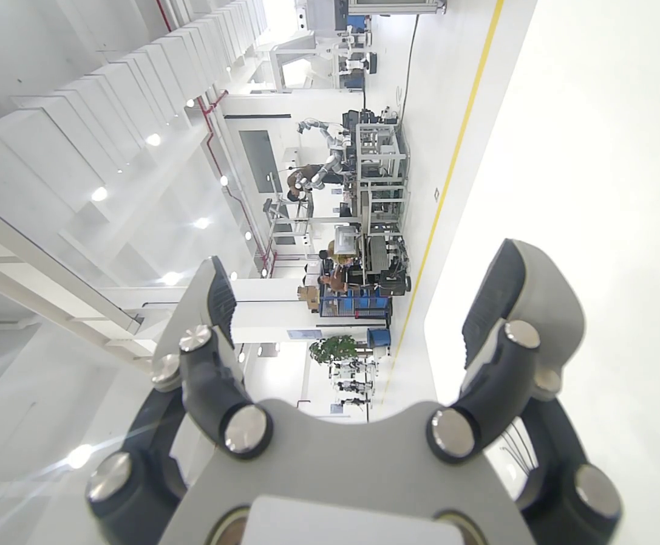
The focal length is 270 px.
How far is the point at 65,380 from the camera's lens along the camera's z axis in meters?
4.89

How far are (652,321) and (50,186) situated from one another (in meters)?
4.97

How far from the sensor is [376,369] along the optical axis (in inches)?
284.15

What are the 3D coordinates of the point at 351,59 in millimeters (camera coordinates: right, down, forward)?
(497, -4827, 5514)

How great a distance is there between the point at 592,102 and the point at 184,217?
6.96 m

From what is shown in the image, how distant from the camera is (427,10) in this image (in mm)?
2211

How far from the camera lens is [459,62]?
2.03 m

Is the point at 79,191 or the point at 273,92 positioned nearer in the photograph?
the point at 79,191

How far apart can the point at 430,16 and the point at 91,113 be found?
4.26 metres

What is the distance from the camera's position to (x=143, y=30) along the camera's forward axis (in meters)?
4.23

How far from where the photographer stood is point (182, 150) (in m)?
5.49

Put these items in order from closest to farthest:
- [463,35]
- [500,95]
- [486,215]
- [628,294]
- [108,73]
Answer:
[628,294], [486,215], [500,95], [463,35], [108,73]

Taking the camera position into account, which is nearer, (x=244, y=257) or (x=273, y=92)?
(x=273, y=92)

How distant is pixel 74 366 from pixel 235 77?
689.5cm

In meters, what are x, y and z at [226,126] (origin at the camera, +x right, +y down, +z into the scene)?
(-2.583, -3.705, 6.607)

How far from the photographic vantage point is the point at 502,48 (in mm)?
1469

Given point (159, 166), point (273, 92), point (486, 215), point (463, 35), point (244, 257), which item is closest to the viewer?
point (486, 215)

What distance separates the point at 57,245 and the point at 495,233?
569.6 centimetres

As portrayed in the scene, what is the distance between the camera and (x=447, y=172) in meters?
2.47

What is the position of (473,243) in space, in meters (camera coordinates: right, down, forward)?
(0.317, -0.066, 0.565)

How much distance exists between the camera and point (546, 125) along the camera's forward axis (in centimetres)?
31.8

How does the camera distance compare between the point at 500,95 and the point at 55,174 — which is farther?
the point at 55,174

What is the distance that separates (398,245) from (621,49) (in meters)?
4.62
